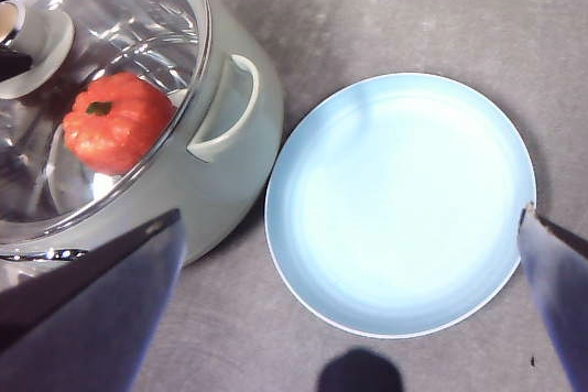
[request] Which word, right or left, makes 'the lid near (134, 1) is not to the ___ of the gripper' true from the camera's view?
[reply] right
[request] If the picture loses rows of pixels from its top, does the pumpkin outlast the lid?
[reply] yes
